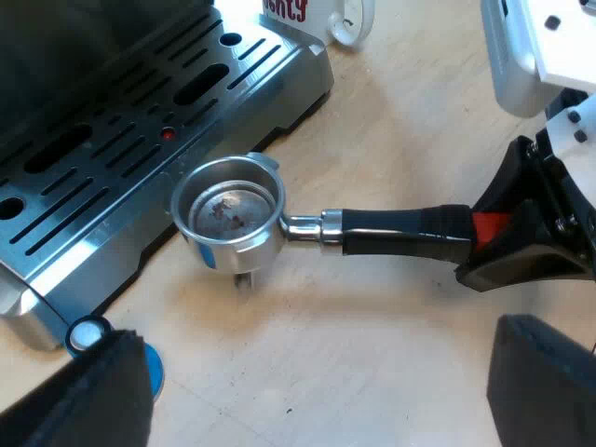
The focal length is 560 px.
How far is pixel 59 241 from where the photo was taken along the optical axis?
0.354 m

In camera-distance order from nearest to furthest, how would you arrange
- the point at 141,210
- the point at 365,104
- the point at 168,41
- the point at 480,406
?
the point at 480,406, the point at 141,210, the point at 168,41, the point at 365,104

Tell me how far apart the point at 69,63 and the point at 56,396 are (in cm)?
39.6

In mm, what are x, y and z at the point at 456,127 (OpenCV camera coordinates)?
(130, -96, 490)

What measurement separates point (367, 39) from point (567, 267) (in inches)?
14.17

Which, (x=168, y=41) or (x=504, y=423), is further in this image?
(x=168, y=41)

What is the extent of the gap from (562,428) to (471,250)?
0.220 metres

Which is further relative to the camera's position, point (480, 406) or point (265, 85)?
point (265, 85)

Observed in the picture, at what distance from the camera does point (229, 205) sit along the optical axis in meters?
0.330

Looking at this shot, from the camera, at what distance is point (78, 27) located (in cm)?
41.6

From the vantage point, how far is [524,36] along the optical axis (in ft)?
0.701

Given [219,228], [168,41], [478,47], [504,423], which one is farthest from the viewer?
[478,47]

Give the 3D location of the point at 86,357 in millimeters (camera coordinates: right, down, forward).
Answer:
(-39, 21, 101)

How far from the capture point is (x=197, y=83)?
1.472ft

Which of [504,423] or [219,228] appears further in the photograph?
[219,228]

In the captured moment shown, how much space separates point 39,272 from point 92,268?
0.030 meters

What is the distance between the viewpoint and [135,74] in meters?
0.449

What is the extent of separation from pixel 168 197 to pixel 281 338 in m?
0.123

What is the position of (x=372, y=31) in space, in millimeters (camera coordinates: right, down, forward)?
(67, -208, 572)

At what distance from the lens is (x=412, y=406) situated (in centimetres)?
34.7

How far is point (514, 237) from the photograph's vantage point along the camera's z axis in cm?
28.1

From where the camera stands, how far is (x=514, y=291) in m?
0.393

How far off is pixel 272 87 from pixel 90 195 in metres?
0.161
